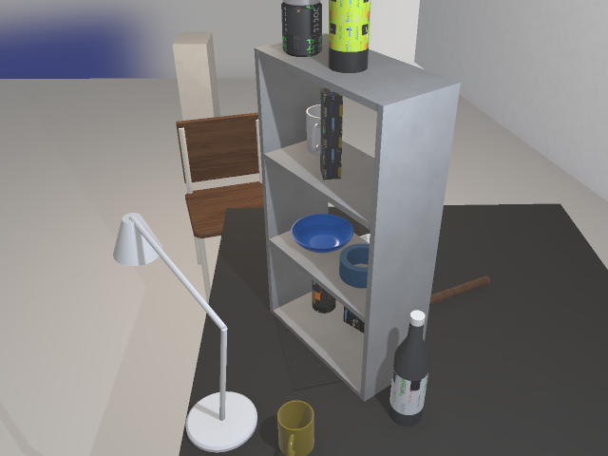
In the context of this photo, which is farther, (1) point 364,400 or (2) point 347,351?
(2) point 347,351

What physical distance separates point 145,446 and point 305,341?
3.836ft

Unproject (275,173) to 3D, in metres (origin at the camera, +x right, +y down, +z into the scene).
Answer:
(-0.068, -0.130, 1.386)

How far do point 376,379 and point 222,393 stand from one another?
1.171ft

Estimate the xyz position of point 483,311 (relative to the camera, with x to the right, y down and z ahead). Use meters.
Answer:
(0.503, 0.234, 1.609)

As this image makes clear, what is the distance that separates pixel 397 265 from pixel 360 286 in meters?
0.147

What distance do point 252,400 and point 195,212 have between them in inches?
64.60

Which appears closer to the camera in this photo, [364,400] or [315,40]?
[315,40]

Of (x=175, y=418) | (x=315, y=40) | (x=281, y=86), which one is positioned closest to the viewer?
(x=315, y=40)

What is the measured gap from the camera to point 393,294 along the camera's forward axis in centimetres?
122.2

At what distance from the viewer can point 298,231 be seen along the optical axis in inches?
57.56

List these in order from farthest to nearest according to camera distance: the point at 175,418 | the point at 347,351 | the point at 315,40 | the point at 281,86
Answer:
the point at 175,418 > the point at 347,351 > the point at 281,86 > the point at 315,40

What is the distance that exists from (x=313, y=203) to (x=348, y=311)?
0.297m

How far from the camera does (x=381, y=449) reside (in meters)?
1.249

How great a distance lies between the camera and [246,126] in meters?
2.932

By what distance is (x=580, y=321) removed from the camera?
1566 millimetres

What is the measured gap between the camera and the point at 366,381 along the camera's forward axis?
1.317m

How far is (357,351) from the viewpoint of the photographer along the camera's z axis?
147.1 centimetres

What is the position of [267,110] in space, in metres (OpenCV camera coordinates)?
(-0.081, -0.259, 1.291)

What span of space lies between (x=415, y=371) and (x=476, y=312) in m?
0.484

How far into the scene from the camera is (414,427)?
129.5 centimetres

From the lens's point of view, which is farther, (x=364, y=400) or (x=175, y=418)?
(x=175, y=418)

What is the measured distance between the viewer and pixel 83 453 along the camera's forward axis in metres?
2.297
